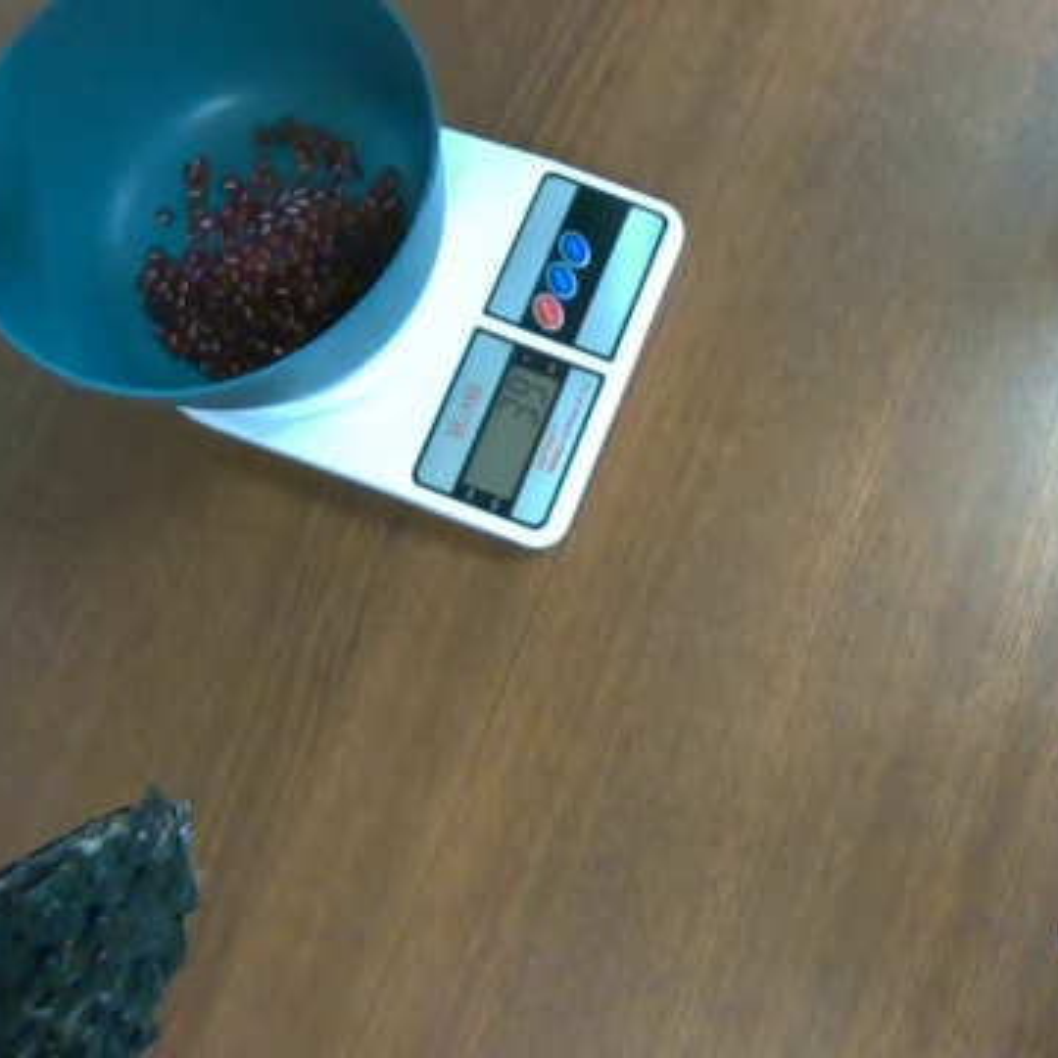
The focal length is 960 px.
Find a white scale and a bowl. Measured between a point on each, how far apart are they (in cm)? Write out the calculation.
White scale: at (465, 421), depth ≈ 37.5 cm
Bowl: at (133, 86), depth ≈ 36.1 cm
Difference across the image ≈ 17.8 cm
Depth difference = 37.5 - 36.1 = 1.4 cm
Straight-line distance = sqrt(difference across the image^2 + depth difference^2) = sqrt(17.8^2 + 1.4^2) = 17.9 cm
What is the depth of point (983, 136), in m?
0.409
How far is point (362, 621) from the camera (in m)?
0.381
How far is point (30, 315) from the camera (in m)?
0.320
